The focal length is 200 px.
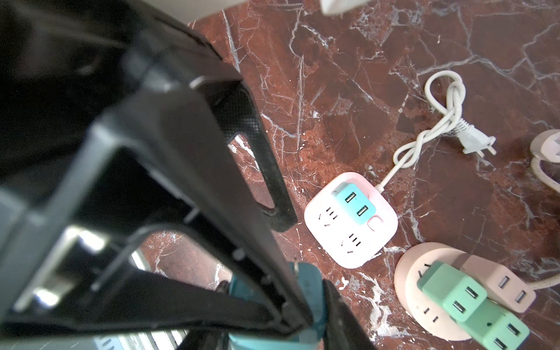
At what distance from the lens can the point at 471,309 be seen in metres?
0.193

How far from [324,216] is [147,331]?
232 millimetres

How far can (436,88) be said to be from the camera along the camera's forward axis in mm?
284

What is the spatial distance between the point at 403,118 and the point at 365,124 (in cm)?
5.4

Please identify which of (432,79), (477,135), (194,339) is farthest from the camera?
(432,79)

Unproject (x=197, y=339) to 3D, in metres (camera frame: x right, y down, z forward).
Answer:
(-0.024, 0.048, 0.061)

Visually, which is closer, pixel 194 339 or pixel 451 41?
pixel 194 339

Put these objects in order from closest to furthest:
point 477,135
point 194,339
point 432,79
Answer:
point 194,339, point 477,135, point 432,79

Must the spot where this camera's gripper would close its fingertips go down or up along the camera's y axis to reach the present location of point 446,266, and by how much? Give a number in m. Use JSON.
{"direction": "down", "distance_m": 0.045}

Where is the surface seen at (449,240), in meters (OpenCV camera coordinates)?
(0.241, 0.082, 0.268)

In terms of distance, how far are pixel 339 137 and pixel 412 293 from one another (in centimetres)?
21.0

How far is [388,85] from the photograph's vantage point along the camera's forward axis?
11.50 inches

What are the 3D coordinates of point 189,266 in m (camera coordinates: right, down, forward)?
(-0.130, 0.131, 0.308)

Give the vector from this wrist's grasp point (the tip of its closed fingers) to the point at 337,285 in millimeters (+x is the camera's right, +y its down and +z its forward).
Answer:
(93, 95, 186)

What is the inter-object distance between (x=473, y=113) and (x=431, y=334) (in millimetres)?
289

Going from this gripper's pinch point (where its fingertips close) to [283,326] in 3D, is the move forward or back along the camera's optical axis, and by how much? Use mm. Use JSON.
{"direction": "back", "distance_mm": 28}

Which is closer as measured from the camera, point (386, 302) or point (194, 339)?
point (194, 339)

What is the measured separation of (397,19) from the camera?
0.297 meters

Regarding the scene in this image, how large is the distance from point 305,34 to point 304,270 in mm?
338

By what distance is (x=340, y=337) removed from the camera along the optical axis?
0.062 metres

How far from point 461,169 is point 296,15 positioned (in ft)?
1.072

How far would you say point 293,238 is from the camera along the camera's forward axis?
292 mm

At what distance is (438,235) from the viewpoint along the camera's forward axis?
0.270m

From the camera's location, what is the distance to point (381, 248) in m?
0.278

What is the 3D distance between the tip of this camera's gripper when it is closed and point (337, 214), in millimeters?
186

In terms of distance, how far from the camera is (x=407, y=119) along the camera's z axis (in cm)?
28.6

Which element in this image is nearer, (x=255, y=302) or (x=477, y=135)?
(x=255, y=302)
